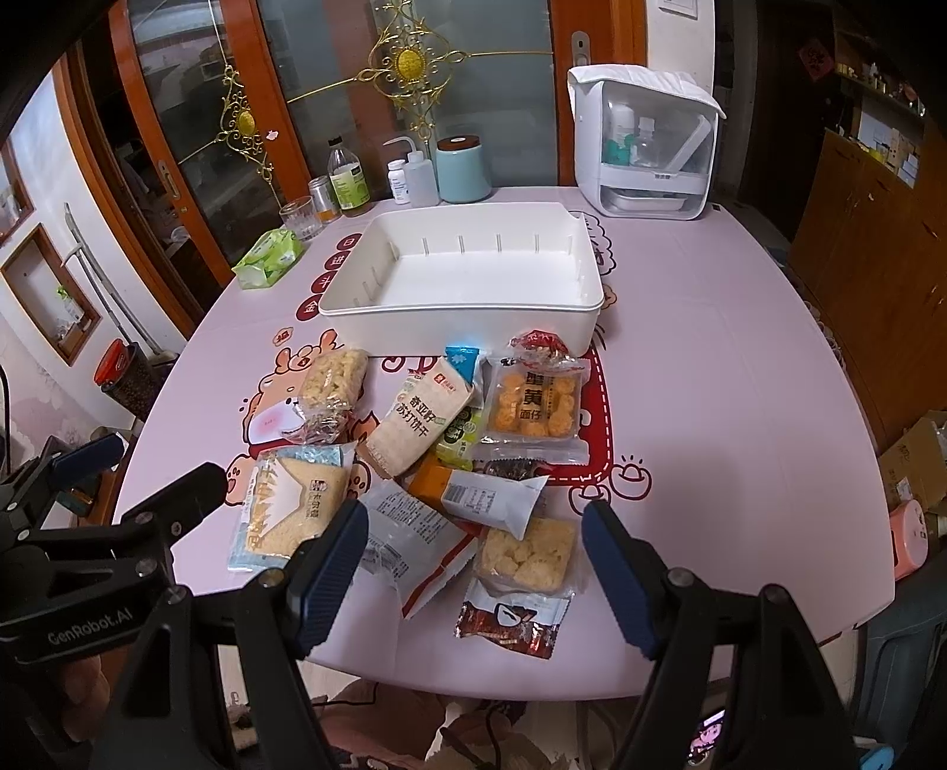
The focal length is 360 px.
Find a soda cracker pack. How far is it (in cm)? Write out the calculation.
Pixel: (419, 424)
Opposite edges: (373, 467), (454, 368)
Size in pixels = sqrt((454 - 373)^2 + (467 - 368)^2) = 128 px
Real size ≈ 12.2 cm
Distance = focal length * real size / size in pixels = 360 * 12.2 / 128 = 34.3 cm
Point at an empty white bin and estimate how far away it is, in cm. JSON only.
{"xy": [461, 327], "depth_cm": 36.6}
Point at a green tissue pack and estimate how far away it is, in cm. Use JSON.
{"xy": [267, 257], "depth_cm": 58.0}
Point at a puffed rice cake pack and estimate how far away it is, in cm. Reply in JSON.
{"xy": [528, 552], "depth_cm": 25.8}
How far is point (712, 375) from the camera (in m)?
0.36
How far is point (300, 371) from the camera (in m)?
0.44
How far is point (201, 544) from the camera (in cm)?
30.9
